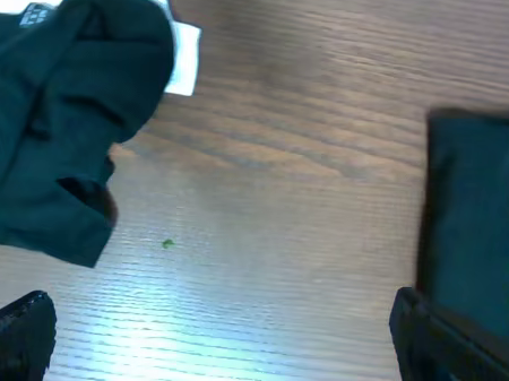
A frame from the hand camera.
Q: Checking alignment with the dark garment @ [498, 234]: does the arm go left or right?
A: right
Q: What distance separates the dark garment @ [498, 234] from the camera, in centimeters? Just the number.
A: 27
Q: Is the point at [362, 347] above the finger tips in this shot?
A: no
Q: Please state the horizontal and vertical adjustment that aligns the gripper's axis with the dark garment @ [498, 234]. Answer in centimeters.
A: right: 21 / down: 8
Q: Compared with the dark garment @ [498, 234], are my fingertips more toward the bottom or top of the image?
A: bottom
